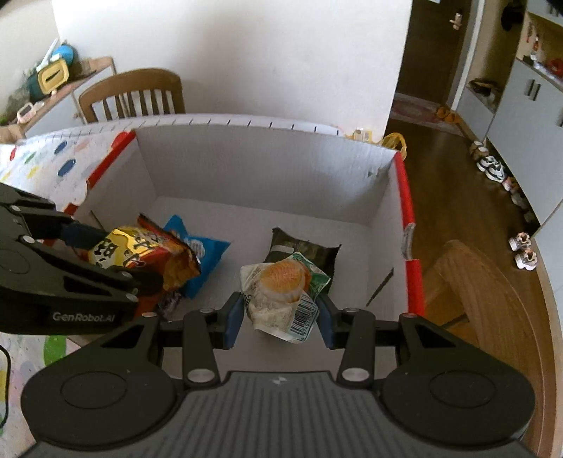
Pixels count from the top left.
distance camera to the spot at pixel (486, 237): 119 centimeters
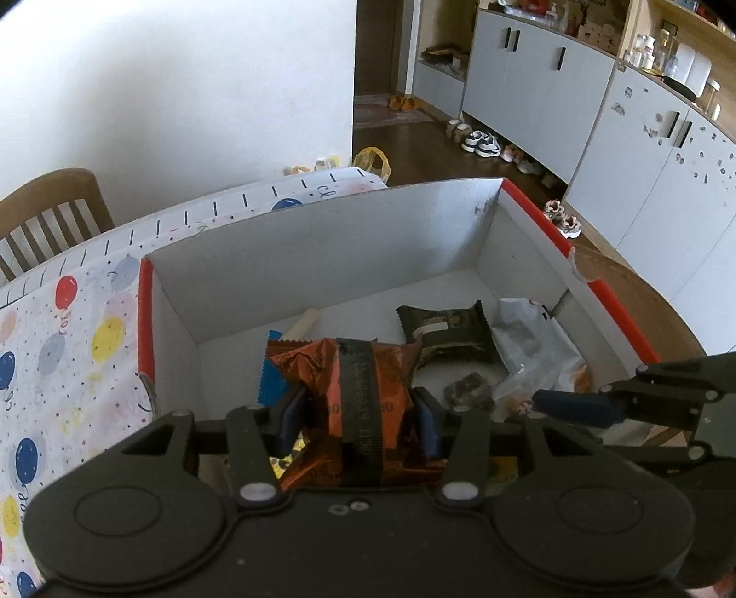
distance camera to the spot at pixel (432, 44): 204 centimeters
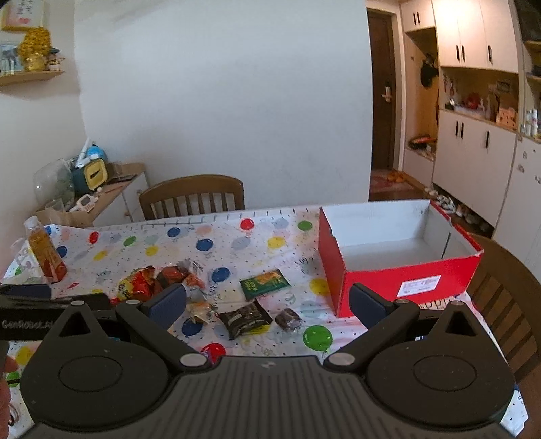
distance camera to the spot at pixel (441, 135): 193 centimeters
